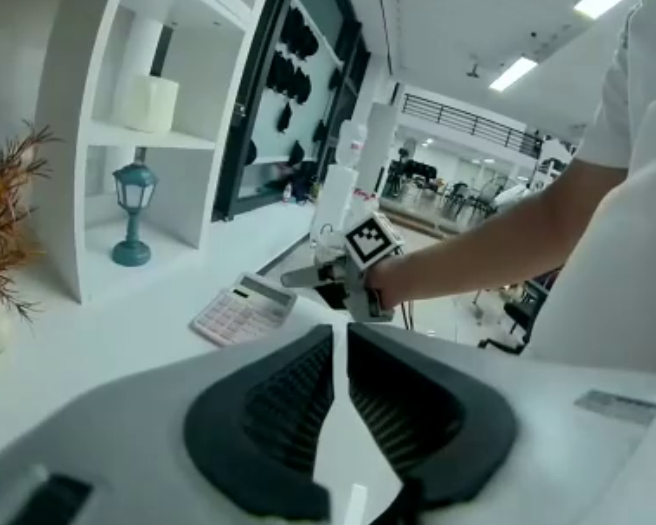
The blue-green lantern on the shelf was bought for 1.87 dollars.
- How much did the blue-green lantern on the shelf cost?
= It cost 1.87 dollars.
- Compute the depth difference, the spot at 324,101 minus the spot at 156,285. I need it in centimetres. Round it. Digits only.
= 208
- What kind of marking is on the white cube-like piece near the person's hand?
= A black-and-white square fiducial marker
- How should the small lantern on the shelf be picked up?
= Grip it gently around its narrow stem and keep it upright while lifting.
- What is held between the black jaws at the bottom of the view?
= Nothing
- Figure out whether the calculator at 241,312 or the spot at 296,201 is nearer the camera.
= calculator at 241,312
- The spot at 115,75 or the spot at 445,136: which one is farther away from the camera?
= spot at 445,136
